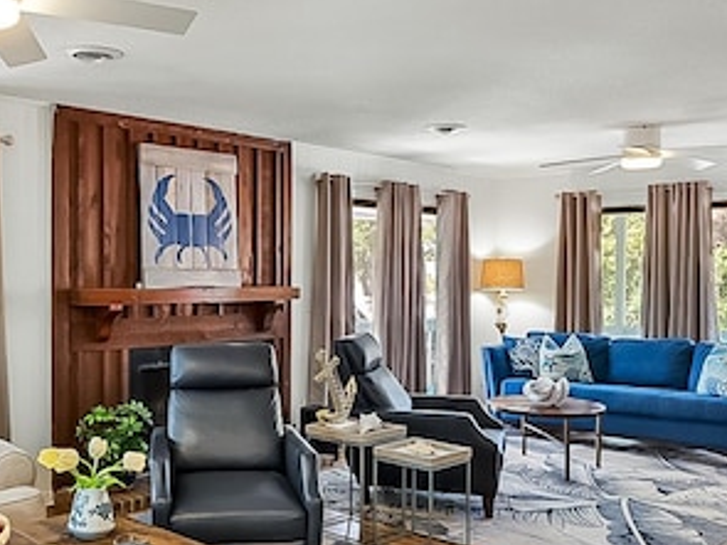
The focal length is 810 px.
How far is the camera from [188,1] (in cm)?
295

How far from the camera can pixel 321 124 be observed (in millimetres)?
5535

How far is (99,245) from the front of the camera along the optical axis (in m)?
4.83

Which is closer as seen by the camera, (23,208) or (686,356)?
(23,208)

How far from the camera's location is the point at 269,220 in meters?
6.00

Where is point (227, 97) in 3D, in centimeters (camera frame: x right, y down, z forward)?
(-79, -100, 461)

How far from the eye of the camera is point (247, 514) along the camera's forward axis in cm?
335

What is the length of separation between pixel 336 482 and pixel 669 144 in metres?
3.57

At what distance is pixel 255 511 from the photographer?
338 cm

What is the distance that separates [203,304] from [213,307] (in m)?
0.11

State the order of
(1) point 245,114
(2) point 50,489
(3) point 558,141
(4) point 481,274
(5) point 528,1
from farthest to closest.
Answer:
(4) point 481,274 → (3) point 558,141 → (1) point 245,114 → (2) point 50,489 → (5) point 528,1

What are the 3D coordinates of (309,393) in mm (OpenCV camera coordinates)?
(-438, 937, 6265)

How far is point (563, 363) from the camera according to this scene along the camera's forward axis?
7110 millimetres

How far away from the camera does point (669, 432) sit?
6.62 meters

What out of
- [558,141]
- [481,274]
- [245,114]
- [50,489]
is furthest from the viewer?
[481,274]

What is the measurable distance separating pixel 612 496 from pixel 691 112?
2418 millimetres

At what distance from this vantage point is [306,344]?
630 centimetres

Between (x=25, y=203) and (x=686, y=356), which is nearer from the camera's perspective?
(x=25, y=203)

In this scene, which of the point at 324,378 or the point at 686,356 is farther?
the point at 686,356

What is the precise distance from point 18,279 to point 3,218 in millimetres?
362

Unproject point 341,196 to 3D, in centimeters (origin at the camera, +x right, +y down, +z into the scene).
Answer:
(-20, -59, 643)

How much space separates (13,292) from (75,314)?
1.36 ft

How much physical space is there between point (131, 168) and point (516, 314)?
472cm
